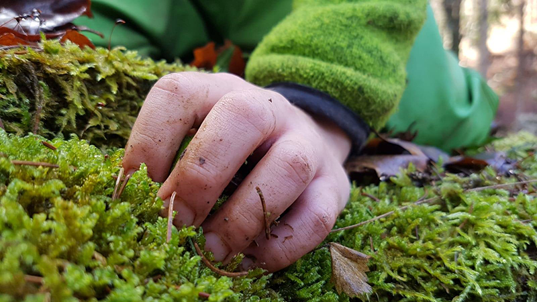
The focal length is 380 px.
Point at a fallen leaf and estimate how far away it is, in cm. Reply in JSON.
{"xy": [480, 163], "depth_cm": 16.1}
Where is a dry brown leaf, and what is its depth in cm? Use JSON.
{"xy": [385, 164], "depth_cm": 15.4}
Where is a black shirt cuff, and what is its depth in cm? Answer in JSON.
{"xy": [325, 110], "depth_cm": 13.5}
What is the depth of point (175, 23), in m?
0.211
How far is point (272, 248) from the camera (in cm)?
9.2
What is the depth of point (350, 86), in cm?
13.8
